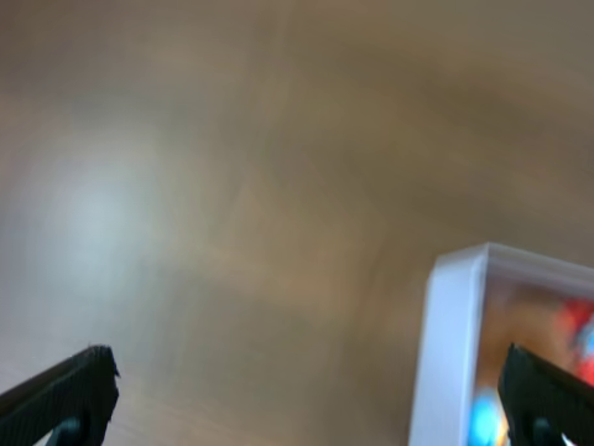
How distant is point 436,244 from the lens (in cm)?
44.2

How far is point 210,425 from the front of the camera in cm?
36.2

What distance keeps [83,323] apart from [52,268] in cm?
6.1

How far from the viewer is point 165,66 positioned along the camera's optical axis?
453 millimetres

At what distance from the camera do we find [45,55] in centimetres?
43.6

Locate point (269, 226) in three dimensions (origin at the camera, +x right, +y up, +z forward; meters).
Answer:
(-0.029, -0.003, 0.420)

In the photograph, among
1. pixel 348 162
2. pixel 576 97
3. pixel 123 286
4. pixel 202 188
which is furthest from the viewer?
pixel 576 97

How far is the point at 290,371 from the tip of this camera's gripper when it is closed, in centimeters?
30.9

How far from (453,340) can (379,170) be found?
0.201 m

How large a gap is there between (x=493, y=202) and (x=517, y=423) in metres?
0.429

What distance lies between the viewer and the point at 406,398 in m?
0.392

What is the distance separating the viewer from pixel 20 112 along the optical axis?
0.415 meters

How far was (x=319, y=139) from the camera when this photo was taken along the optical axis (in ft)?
1.497

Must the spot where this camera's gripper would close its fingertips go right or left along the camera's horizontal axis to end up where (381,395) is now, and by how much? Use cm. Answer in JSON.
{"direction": "right", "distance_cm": 8.1}

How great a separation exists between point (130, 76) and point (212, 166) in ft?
0.452

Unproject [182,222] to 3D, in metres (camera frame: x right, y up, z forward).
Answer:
(-0.115, 0.001, 0.409)

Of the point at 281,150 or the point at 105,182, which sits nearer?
the point at 105,182

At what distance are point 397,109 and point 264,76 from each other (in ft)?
0.539

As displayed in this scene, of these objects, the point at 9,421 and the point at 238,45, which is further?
the point at 238,45

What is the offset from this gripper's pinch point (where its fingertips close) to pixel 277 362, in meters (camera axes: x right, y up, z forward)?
(-0.020, -0.099, 0.290)

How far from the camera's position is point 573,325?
1.213ft

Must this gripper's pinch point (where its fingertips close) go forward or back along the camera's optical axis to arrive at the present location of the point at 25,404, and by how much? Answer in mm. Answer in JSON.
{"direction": "back", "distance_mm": 27}

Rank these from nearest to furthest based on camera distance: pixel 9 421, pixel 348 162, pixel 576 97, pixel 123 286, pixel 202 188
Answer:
1. pixel 9 421
2. pixel 123 286
3. pixel 202 188
4. pixel 348 162
5. pixel 576 97

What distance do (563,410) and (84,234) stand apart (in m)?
0.409

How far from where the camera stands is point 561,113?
51.9cm

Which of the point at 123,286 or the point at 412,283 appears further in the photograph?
the point at 412,283

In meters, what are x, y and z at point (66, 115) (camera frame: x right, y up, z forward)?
(-0.238, 0.111, 0.421)
